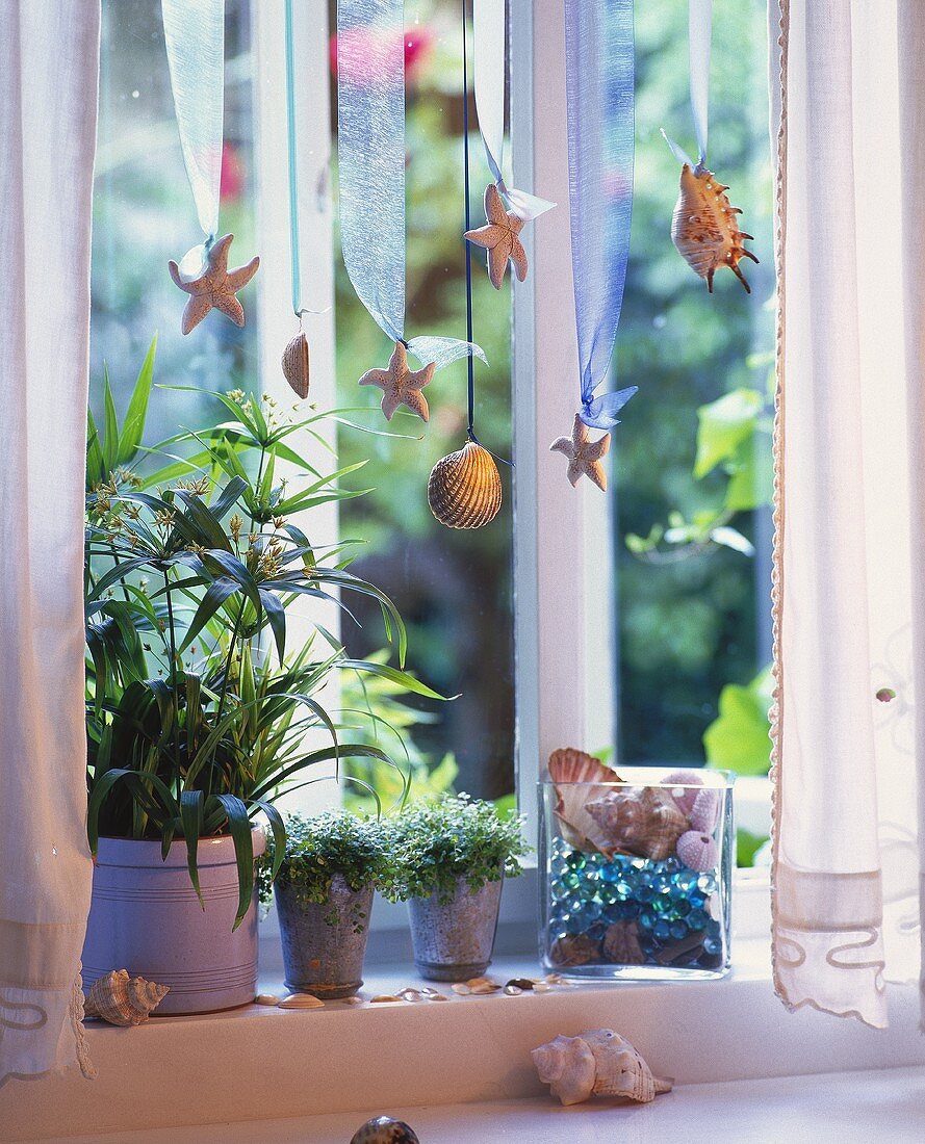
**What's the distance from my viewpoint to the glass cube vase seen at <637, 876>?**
1.28 m

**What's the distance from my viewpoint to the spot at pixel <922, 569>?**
1.23 m

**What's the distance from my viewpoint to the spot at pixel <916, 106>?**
1.24 m

